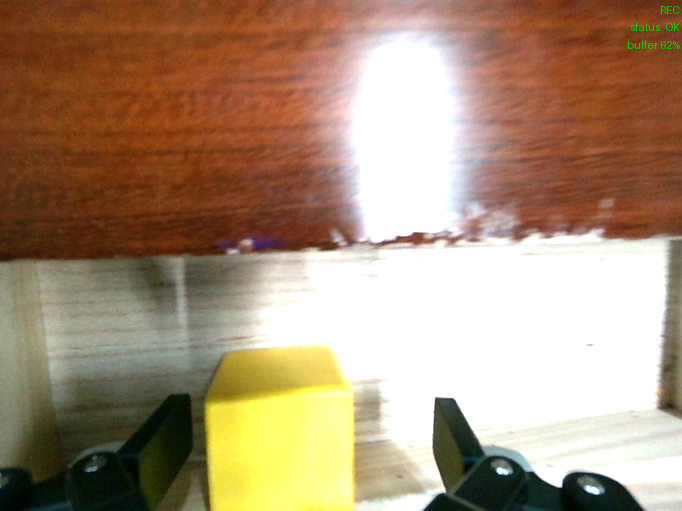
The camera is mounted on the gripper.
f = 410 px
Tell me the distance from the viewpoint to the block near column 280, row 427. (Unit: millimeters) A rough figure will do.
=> approximately 133 mm
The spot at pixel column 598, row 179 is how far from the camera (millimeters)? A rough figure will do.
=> approximately 105 mm
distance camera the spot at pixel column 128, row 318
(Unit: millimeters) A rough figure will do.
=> approximately 172 mm
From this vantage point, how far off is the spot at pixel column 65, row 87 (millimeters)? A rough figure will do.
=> approximately 85 mm
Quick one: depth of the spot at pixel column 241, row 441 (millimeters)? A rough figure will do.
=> approximately 131 mm
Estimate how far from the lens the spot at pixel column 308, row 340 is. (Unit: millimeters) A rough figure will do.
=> approximately 184 mm
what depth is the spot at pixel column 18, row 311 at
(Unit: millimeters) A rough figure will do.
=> approximately 153 mm
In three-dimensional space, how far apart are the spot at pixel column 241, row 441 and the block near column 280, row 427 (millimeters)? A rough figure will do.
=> approximately 13 mm
